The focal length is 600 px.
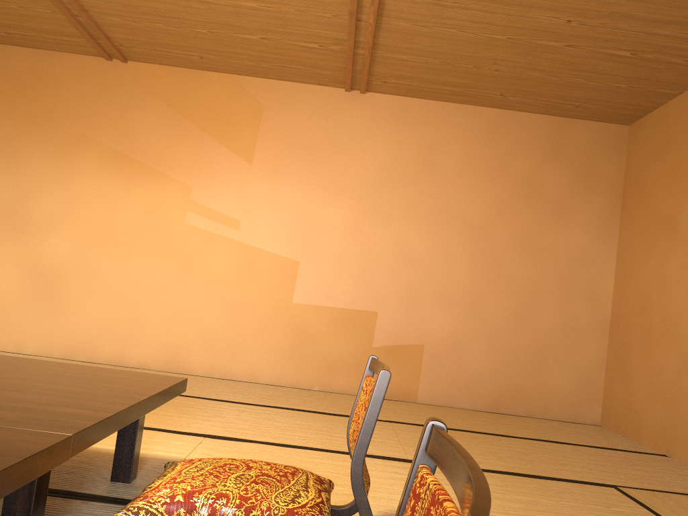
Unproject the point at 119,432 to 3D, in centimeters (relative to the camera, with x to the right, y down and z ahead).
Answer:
(-77, 56, 206)

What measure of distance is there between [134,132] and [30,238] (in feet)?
3.95

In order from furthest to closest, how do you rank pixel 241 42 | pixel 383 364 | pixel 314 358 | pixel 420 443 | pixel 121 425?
1. pixel 314 358
2. pixel 241 42
3. pixel 383 364
4. pixel 121 425
5. pixel 420 443

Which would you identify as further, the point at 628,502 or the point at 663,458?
the point at 663,458

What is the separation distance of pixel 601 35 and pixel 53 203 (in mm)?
4221

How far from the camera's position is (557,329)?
16.0 feet

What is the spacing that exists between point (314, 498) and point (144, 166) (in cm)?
387

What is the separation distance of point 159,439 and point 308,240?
2479 millimetres

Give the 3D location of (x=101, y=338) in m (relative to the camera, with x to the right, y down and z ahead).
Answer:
(-1.96, 0.56, 4.82)

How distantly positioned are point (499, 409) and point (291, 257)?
2.10 metres

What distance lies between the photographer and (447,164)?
4951 mm

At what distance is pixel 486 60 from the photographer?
13.4 feet

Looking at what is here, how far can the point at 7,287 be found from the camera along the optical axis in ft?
15.8

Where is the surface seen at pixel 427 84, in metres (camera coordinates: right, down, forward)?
(0.66, -1.45, 4.67)

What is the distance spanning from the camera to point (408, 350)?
485 cm

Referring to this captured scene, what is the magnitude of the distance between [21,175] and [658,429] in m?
5.18

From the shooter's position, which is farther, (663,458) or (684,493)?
(663,458)

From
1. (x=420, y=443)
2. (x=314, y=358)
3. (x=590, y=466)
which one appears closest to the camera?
(x=420, y=443)

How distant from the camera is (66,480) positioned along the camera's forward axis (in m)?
2.01

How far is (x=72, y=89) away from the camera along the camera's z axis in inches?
194

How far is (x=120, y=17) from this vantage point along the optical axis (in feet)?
13.6

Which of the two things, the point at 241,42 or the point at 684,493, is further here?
the point at 241,42

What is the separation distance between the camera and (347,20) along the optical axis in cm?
378
